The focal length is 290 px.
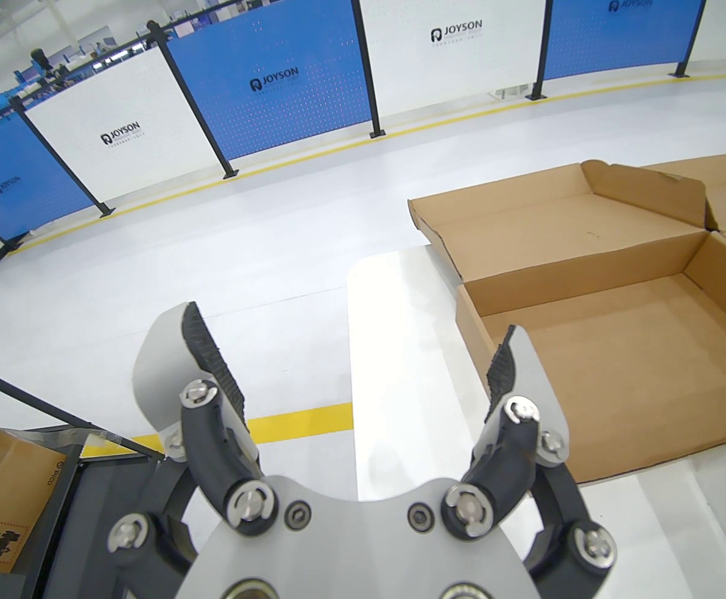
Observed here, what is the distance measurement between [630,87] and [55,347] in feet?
15.813

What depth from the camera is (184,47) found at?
2091 mm

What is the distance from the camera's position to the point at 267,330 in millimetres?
1331

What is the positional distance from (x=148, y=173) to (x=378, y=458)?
3319mm

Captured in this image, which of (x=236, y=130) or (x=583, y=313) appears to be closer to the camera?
(x=583, y=313)

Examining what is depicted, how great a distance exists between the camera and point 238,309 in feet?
4.791

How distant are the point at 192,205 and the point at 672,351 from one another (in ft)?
9.436

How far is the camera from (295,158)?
2.705 m

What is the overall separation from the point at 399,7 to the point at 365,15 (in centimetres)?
25.0

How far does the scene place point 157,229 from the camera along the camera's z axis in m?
2.230

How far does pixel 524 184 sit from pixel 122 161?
327.5 cm

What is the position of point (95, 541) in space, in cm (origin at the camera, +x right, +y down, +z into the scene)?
(-65.9, 59.3, 60.6)

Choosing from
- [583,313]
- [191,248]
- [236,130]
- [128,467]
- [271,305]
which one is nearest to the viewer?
[583,313]

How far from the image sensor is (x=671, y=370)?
11.37 inches

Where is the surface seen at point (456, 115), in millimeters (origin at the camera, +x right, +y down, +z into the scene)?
(857, -1684, 2703)

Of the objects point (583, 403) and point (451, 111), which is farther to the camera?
point (451, 111)

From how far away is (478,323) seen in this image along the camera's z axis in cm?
29.2

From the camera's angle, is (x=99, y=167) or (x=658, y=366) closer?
(x=658, y=366)

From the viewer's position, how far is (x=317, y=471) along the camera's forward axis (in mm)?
898

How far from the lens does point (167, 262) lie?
1.870m

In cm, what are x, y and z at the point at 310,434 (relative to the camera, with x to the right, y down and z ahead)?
(-18.1, 47.2, 98.3)

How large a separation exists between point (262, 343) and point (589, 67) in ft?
11.457

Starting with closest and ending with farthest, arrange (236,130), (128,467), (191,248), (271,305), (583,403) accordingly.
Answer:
1. (583,403)
2. (128,467)
3. (271,305)
4. (191,248)
5. (236,130)
